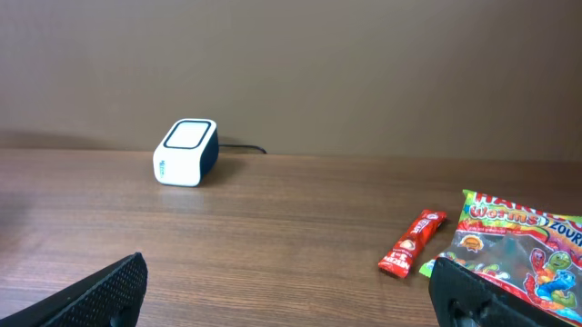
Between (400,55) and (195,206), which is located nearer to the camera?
(195,206)

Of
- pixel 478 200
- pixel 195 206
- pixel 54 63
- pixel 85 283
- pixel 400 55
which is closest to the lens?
pixel 85 283

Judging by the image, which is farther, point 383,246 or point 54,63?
point 54,63

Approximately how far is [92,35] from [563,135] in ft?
3.104

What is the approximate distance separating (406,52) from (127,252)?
1.802ft

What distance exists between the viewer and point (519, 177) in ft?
1.765

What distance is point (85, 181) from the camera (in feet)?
1.793

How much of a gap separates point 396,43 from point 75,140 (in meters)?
0.730

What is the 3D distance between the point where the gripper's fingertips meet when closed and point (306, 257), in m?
0.279

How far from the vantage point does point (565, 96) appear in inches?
21.32

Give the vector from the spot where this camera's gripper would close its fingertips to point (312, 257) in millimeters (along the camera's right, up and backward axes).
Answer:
(30, -82, -265)

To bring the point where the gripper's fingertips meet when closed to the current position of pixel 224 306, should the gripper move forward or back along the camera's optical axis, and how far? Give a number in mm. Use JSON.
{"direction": "forward", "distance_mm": 204}

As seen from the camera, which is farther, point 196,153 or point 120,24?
point 120,24

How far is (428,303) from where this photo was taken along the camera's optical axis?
297 mm

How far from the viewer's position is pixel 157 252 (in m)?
0.373

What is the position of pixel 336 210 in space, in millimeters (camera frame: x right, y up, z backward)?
(73, -73, -451)

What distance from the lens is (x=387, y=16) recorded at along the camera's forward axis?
512 mm

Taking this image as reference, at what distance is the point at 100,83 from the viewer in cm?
61.6

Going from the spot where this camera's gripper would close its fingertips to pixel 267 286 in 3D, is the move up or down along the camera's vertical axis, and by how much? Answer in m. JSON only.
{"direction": "down", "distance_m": 0.101}

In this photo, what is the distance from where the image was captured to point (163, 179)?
525mm

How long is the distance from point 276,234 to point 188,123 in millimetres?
303

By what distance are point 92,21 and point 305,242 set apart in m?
0.577

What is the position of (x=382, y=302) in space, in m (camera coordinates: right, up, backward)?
(0.096, -0.144, -0.299)

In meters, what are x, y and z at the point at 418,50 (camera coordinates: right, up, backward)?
(0.236, 0.203, -0.531)

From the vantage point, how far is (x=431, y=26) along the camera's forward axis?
0.512m

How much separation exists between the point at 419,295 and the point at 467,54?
0.440 meters

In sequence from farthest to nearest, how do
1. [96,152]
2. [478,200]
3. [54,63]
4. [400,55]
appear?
[96,152] > [54,63] > [400,55] > [478,200]
